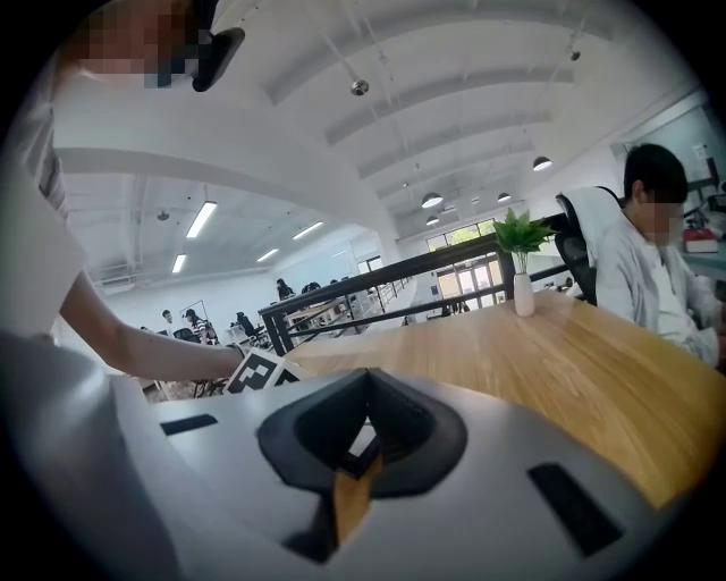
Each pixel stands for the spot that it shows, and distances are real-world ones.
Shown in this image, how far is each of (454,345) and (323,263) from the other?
552.0cm

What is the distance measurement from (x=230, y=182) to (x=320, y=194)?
1.318m

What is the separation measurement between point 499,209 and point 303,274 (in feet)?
24.049

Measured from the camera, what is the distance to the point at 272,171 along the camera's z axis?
1.466 m

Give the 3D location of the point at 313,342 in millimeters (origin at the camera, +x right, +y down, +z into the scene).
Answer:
(-283, 298, 867)

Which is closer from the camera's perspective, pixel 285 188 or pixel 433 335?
pixel 433 335

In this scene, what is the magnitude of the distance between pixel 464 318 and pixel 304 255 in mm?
5983

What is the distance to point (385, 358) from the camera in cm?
47.8

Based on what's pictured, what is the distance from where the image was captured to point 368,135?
2719 millimetres

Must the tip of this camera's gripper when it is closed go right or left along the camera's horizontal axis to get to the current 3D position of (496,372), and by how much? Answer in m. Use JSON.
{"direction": "right", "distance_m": 0.251}

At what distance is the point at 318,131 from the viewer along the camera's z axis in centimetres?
233.7

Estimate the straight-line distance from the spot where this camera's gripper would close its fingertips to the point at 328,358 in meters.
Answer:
0.559

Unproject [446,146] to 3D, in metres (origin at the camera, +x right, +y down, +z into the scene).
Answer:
(1.947, -3.410, 3.274)

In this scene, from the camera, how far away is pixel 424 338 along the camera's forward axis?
51.1 cm

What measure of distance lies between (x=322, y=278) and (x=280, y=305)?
4.557 meters

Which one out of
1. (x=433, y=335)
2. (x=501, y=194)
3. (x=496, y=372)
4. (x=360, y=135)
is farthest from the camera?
(x=501, y=194)

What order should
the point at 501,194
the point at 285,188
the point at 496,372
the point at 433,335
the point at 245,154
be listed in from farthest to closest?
the point at 501,194
the point at 285,188
the point at 245,154
the point at 433,335
the point at 496,372

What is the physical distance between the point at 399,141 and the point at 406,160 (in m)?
0.613

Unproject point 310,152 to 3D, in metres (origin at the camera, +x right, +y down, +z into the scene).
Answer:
(-0.876, -2.077, 2.190)

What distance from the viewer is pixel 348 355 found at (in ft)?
1.884

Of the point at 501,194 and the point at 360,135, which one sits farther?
the point at 501,194

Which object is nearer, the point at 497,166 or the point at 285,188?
the point at 285,188

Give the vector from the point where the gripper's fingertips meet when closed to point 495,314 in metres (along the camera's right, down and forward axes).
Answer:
(0.427, 0.041, 0.373)

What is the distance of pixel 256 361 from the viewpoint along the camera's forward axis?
157mm

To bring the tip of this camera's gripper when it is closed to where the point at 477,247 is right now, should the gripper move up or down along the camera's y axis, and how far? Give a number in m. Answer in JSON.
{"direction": "up", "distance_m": 0.210}

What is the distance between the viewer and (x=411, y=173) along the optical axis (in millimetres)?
4189

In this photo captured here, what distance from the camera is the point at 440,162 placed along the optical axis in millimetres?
3908
